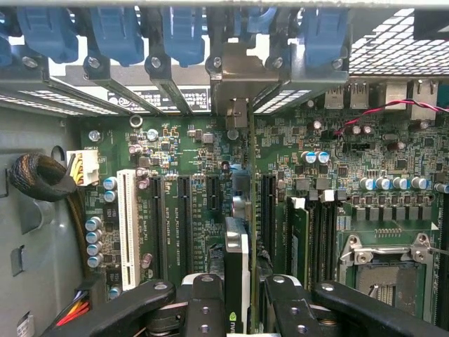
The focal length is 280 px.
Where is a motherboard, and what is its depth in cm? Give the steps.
Pixel: (349, 203)
Endpoints: (85, 191), (441, 217)
Apparent size = sqrt((441 - 85)^2 + (217 - 191)^2) = 357 px
Actual size ≈ 27.4 cm
Depth = focal length * actual size / apparent size = 280 * 27.4 / 357 = 21.5 cm
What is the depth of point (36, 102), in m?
0.13
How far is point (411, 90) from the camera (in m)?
0.18
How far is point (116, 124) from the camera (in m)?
0.20
